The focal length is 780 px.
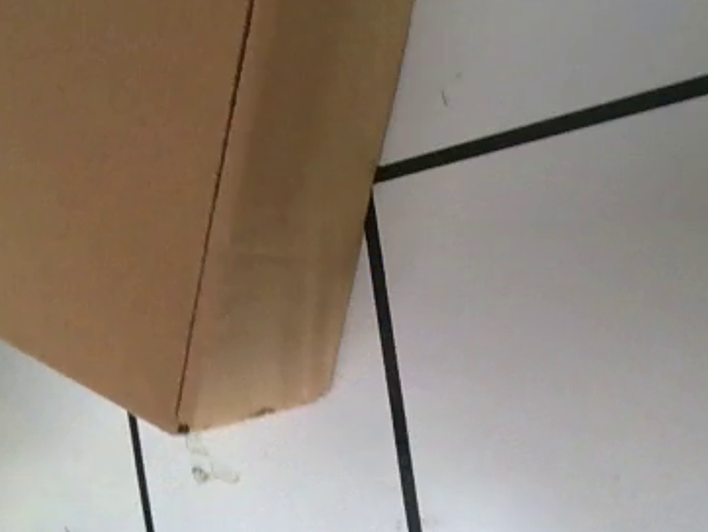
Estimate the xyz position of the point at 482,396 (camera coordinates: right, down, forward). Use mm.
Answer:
(30, 30, 178)

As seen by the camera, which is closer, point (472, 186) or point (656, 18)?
point (656, 18)

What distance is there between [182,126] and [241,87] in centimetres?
1.7

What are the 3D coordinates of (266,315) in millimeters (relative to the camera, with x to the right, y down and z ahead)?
(-19, 11, 169)

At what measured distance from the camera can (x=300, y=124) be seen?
162 millimetres

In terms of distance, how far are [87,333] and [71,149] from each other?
42mm

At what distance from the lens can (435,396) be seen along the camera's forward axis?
0.605ft

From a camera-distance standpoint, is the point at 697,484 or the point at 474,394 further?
the point at 474,394

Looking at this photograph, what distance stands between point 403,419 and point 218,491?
0.230ft

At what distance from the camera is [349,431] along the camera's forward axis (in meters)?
0.20

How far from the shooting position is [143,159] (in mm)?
165

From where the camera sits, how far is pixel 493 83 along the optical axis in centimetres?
17.6

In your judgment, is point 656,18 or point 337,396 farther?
point 337,396

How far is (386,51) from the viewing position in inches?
7.18

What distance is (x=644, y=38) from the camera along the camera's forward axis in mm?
159

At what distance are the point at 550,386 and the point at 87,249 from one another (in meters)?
0.11

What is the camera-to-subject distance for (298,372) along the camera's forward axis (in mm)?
186

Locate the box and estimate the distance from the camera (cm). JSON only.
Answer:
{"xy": [104, 132], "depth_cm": 17.2}
